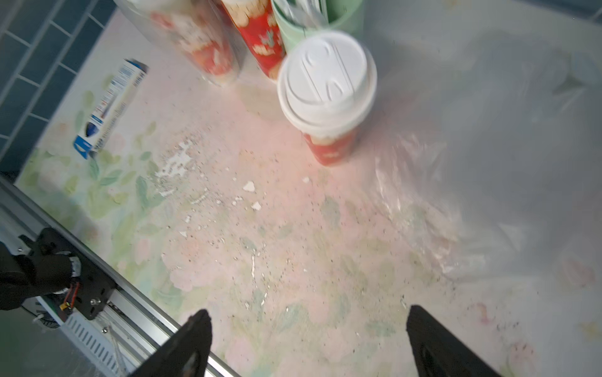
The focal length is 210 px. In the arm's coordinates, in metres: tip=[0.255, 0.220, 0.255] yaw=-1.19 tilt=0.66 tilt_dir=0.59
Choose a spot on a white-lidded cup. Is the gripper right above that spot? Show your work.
White-lidded cup: at (327, 77)
Going straight down, the gripper lands at: (329, 259)
Error right in the image ~ 0.008 m
Error up in the image ~ 0.160 m
Image right, in the arm's axes = (cos(yaw), sin(yaw)) = (cos(-1.19), sin(-1.19)) = (0.372, -0.928)
Image up, in the arm's axes = (-sin(yaw), cos(yaw)) = (0.928, 0.372)
Move = error right * image right + error up * image up = 0.008 * (0.372, -0.928) + 0.160 * (0.928, 0.372) = (0.151, 0.052) m
Target = tip + move = (0.255, 0.220) + (0.151, 0.052) = (0.406, 0.272) m
Distance to move = sqrt(0.151**2 + 0.052**2) = 0.160 m
Lined up (within 0.02 m)? 0.160 >= 0.02, so no
